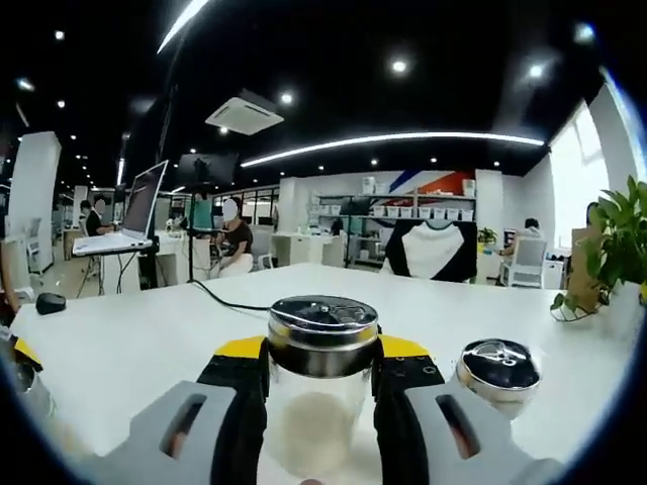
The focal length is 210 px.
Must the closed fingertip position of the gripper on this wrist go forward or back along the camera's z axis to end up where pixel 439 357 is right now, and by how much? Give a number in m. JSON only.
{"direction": "forward", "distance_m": 0.120}

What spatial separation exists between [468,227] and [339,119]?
10.891ft

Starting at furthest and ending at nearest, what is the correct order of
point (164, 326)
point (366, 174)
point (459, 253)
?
1. point (366, 174)
2. point (459, 253)
3. point (164, 326)

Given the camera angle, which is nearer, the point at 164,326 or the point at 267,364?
the point at 267,364

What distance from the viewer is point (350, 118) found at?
325.3 centimetres

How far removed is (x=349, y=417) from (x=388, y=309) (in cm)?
40.7

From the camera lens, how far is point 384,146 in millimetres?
4236

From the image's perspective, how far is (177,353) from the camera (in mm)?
217

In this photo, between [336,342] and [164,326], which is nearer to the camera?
[336,342]

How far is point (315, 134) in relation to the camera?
3.882 m

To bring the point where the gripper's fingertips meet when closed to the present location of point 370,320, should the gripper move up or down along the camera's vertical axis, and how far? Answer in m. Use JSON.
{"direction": "up", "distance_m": 0.019}

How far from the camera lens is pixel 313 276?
0.772 m

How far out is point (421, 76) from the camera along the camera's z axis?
6.101 ft

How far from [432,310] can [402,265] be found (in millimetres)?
512

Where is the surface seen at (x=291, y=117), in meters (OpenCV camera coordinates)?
(-0.524, -2.184, 3.254)

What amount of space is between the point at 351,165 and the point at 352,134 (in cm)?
141.1

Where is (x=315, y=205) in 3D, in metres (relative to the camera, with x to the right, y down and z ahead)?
(-0.147, -0.948, 5.438)

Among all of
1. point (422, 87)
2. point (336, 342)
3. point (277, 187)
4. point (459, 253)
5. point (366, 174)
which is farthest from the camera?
point (277, 187)

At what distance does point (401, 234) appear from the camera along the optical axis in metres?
1.000

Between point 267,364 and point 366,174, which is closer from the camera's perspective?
point 267,364

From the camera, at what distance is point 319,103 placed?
282.7 cm

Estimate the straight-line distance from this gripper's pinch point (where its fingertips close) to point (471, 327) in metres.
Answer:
0.367

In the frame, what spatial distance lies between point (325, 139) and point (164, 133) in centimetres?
402.7

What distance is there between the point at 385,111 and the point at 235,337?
364.6 cm

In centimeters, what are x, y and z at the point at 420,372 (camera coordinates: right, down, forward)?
(3.8, 5.0, 6.4)

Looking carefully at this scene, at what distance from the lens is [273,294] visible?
532 mm

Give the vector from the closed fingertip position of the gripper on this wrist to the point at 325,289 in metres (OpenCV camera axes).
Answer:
(-0.002, 0.081, 0.483)
